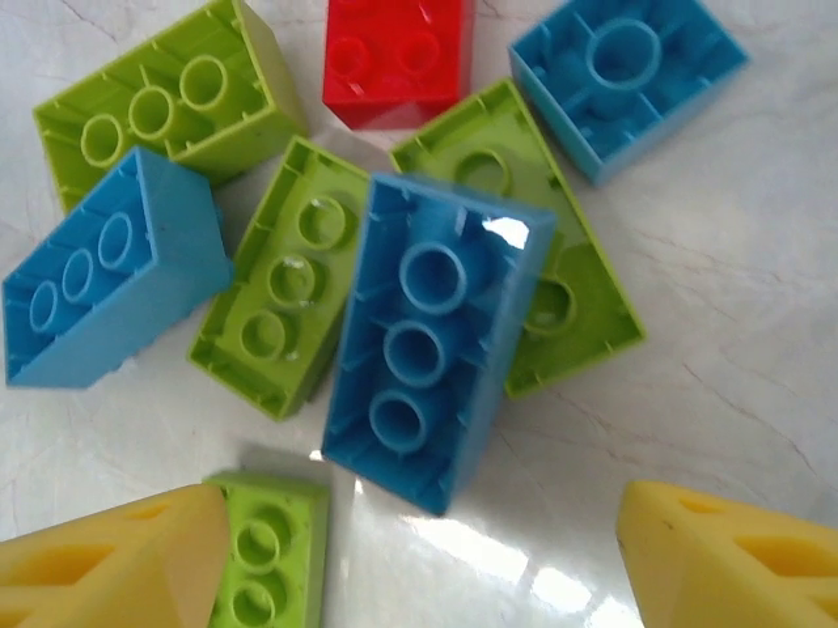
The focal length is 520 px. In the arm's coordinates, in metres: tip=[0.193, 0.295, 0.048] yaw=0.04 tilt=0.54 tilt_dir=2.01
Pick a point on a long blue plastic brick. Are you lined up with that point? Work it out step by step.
Long blue plastic brick: at (426, 343)
Going straight down, the gripper lands at: (433, 491)
Gap right in the picture ~ -0.001 m
Gap up in the picture ~ 0.030 m
Picture right, in the arm's axes = (cos(yaw), sin(yaw)) = (cos(0.04), sin(0.04)) = (0.999, 0.040)
Picture up, in the arm's axes = (-sin(yaw), cos(yaw)) = (-0.040, 0.999)
Move = gap right * picture right + gap up * picture up = -0.001 * (0.999, 0.040) + 0.030 * (-0.040, 0.999) = (-0.002, 0.030) m
Target = tip + move = (0.193, 0.295) + (-0.002, 0.030) = (0.191, 0.325) m
Length of the move = sqrt((-0.002)**2 + 0.030**2) = 0.030 m
Lined up (within 0.02 m)? 0.030 >= 0.02, so no
